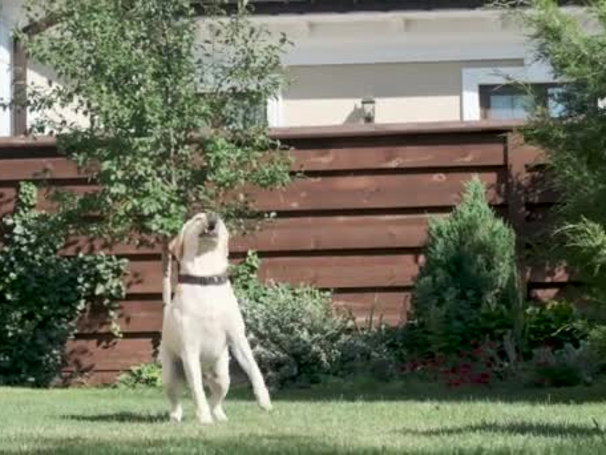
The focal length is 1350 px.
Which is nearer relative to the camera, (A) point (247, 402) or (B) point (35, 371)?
(A) point (247, 402)

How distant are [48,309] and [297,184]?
263cm

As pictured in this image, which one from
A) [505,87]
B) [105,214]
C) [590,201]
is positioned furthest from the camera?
[505,87]

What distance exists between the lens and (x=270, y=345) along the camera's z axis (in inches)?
463

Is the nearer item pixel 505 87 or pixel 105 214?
pixel 105 214

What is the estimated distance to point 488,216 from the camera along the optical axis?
1213cm

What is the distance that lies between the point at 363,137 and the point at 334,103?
11.3 feet

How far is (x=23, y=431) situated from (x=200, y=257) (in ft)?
4.83

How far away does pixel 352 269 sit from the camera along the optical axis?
1279 centimetres

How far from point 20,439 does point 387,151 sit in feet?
21.5

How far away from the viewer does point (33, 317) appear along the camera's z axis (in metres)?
12.8

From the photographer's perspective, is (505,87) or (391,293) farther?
(505,87)

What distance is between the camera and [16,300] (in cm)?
1270

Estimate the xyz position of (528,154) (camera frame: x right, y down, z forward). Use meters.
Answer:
(2.09, -0.67, 12.54)

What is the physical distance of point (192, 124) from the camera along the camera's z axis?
11468 mm

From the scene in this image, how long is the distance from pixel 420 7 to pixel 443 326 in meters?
5.21

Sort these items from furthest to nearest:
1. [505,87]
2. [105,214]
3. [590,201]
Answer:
1. [505,87]
2. [105,214]
3. [590,201]

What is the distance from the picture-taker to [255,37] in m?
12.1

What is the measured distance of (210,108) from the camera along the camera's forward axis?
1157cm

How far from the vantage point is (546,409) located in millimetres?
8649

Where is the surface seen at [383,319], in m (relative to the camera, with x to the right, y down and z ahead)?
(0.75, 0.86, 12.63)

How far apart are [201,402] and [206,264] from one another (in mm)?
823

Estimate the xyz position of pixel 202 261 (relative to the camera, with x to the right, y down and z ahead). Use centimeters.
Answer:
(-60, 20, 805)
